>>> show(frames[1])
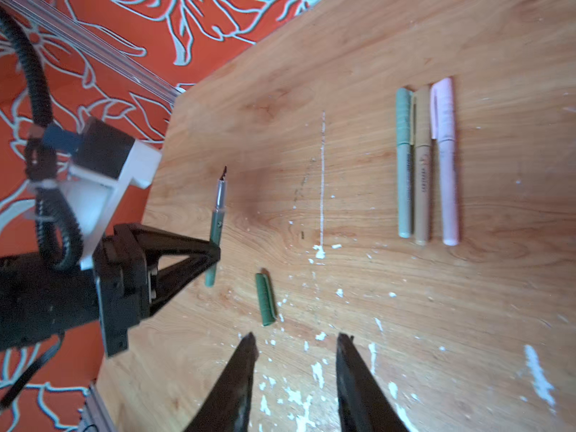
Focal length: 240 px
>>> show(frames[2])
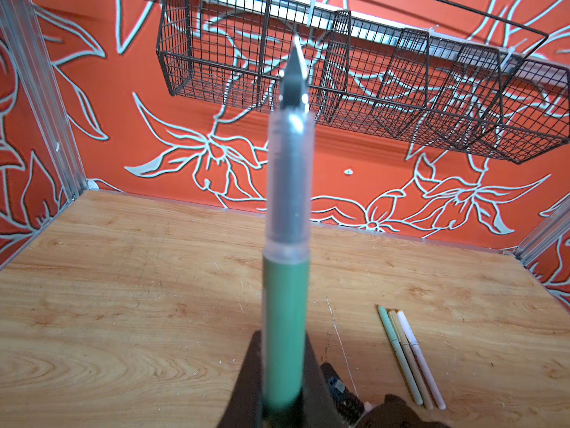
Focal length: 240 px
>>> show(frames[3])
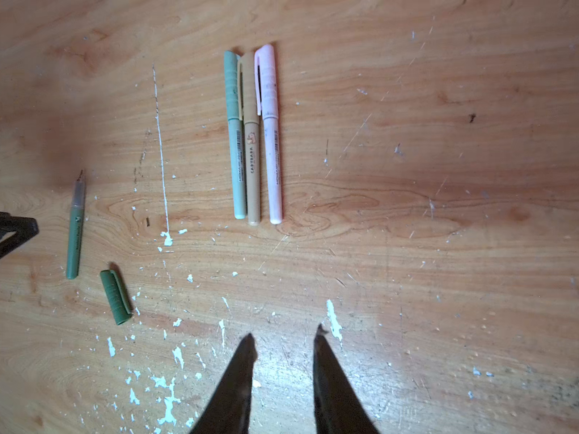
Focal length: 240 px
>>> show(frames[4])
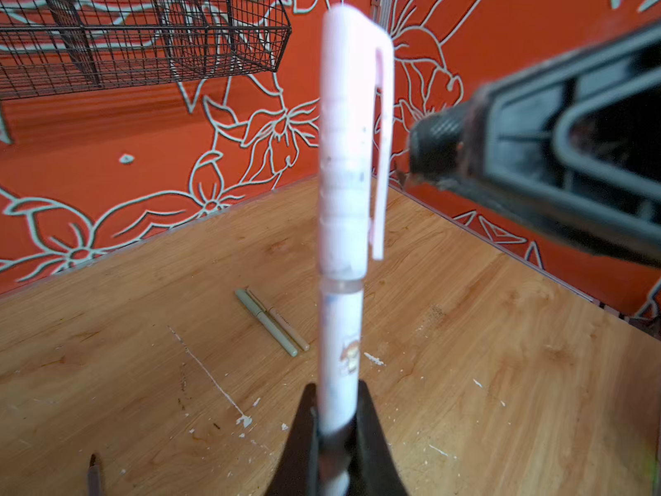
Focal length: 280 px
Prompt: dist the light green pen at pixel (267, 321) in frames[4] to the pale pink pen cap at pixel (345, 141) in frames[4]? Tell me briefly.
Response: Close to 37.7 cm.

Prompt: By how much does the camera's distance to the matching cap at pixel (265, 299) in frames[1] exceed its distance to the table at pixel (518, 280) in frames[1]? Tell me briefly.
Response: I'd say 13.0 cm.

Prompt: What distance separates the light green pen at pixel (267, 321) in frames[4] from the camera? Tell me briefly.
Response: That's 40.6 cm.

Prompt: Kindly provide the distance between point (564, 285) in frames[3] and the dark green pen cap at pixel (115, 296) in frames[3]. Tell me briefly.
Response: 36.4 cm or so.

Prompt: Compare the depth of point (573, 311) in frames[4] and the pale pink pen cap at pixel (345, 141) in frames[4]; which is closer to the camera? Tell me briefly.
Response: The pale pink pen cap at pixel (345, 141) in frames[4], by the look of it.

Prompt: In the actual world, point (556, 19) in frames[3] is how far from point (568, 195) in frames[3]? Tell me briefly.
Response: Straight line: 9.8 cm.

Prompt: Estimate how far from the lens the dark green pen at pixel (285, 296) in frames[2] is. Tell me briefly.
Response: Estimated at 5.7 cm.

